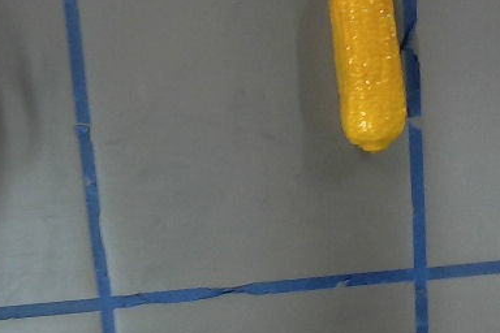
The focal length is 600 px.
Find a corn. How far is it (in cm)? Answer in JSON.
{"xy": [366, 47], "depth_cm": 38.8}
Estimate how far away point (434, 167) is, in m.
0.440
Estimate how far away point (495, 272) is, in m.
0.453
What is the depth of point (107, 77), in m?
0.422
